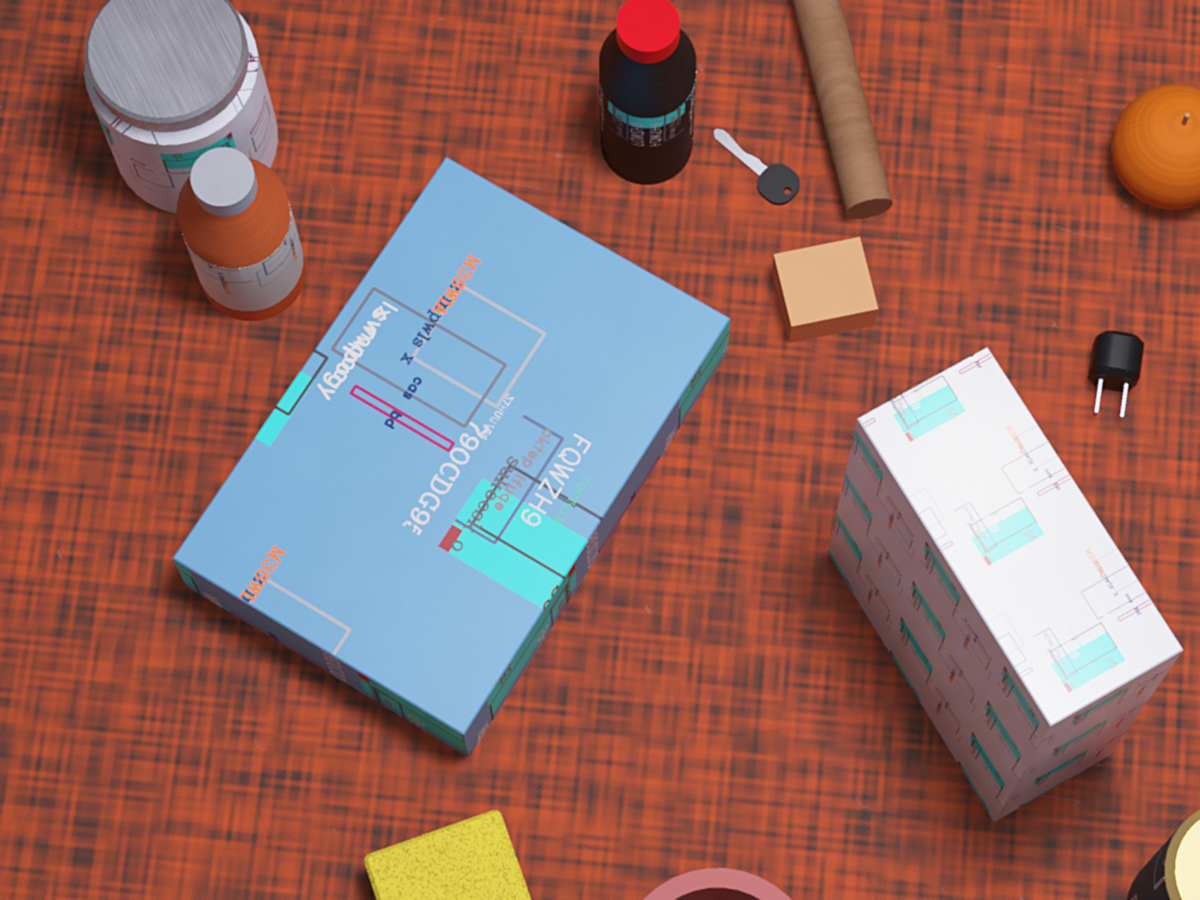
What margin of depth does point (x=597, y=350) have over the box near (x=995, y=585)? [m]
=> 0.2 metres.
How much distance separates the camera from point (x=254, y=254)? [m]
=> 1.5 metres.
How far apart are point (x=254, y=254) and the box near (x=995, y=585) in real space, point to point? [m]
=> 0.4 metres.
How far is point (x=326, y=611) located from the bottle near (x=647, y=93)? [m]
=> 0.3 metres.
